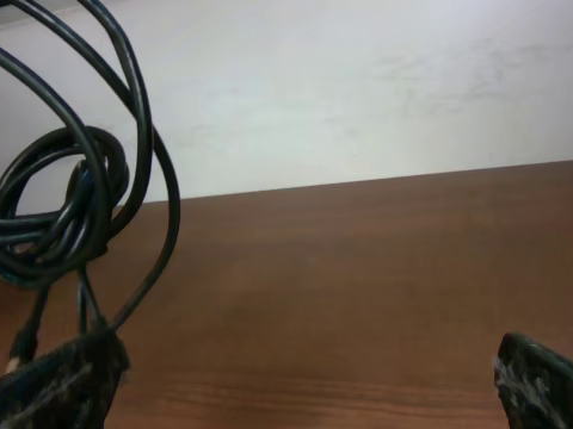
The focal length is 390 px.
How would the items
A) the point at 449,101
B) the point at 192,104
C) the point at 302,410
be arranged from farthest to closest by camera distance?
the point at 192,104, the point at 449,101, the point at 302,410

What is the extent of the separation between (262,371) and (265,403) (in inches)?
1.51

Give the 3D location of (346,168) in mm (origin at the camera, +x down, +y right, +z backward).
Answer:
(-82, 108, -687)

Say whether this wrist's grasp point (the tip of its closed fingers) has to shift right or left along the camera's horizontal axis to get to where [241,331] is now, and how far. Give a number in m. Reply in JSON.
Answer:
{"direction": "left", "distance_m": 0.061}

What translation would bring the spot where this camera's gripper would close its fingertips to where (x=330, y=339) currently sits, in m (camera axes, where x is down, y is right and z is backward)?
(0.110, 0.045, -0.353)

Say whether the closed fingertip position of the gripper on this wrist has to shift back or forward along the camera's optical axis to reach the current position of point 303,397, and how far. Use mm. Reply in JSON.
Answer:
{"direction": "forward", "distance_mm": 304}

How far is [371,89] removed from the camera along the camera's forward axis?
1.944ft

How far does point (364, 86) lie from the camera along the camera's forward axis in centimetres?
59.1

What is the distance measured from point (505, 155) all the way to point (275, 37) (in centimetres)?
41.3

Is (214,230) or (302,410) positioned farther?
(214,230)

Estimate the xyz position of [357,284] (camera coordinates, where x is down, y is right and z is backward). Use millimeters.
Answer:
(92, 94, -505)

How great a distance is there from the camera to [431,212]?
579 millimetres

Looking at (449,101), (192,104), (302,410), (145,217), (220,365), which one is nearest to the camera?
(302,410)

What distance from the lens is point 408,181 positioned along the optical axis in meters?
0.660

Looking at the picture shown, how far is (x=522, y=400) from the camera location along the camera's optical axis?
0.081m

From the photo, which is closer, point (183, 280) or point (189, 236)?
point (183, 280)

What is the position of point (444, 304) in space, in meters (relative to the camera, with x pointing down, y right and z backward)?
(0.106, 0.186, -0.444)

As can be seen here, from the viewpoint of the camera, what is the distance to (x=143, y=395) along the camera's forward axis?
0.454 m

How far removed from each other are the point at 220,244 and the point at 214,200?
0.484 feet

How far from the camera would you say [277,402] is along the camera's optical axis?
403mm

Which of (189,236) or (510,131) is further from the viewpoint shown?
(189,236)

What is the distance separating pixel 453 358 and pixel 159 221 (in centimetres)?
57.3

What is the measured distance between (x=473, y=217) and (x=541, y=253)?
0.106m

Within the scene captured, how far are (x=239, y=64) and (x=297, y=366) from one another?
0.452 meters

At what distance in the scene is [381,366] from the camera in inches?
15.88

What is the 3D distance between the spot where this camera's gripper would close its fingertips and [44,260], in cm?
14.9

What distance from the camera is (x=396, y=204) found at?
0.616 metres
